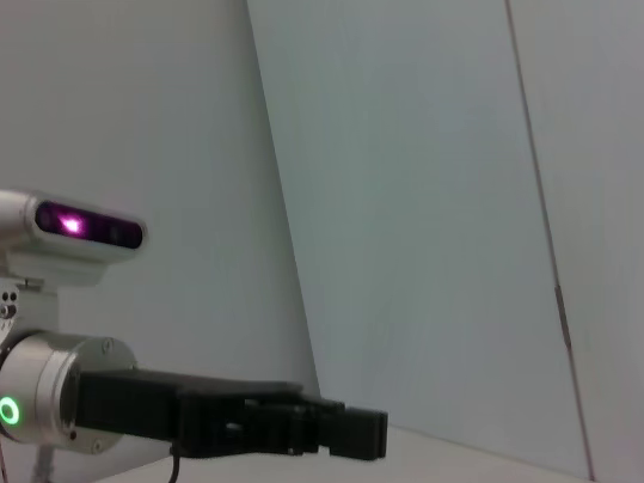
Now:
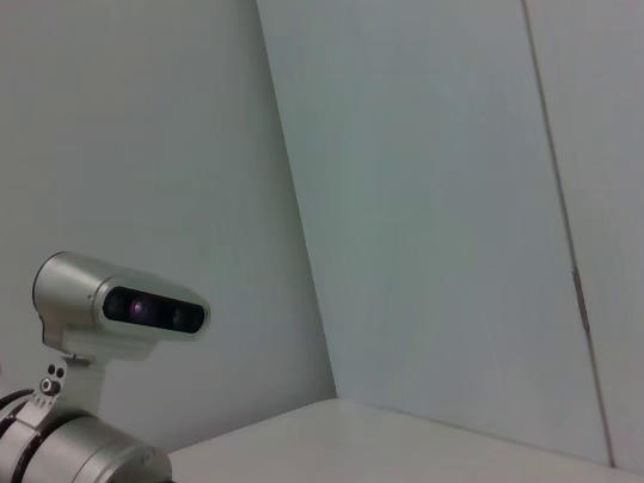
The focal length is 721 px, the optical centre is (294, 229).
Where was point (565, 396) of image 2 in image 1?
[546, 410]
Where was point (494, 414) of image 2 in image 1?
[476, 427]
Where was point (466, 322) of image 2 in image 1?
[451, 335]
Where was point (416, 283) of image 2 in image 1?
[402, 296]
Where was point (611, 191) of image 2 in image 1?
[593, 210]
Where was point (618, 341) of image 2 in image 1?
[598, 357]
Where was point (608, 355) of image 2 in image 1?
[589, 371]
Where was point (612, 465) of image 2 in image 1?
[591, 479]
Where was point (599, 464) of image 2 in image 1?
[578, 477]
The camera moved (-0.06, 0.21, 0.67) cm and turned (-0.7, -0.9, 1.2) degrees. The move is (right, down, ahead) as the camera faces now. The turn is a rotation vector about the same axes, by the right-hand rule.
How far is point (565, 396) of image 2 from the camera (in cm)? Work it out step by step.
Match in image 1: (546, 410)
Lens distortion: small
Corrected for the turn = (546, 410) rotated by (0.7, 0.9, -1.2) degrees = (562, 396)
Parallax in x = 562 - 565 = -3 px, too small to triangulate
Estimated depth ≈ 57.2 cm
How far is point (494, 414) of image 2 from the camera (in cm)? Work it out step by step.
Match in image 1: (476, 427)
Lens distortion: small
Corrected for the turn = (476, 427) rotated by (0.7, 0.9, -1.2) degrees = (492, 414)
Parallax in x = 492 - 494 = -2 px, too small to triangulate
Estimated depth ≈ 64.6 cm
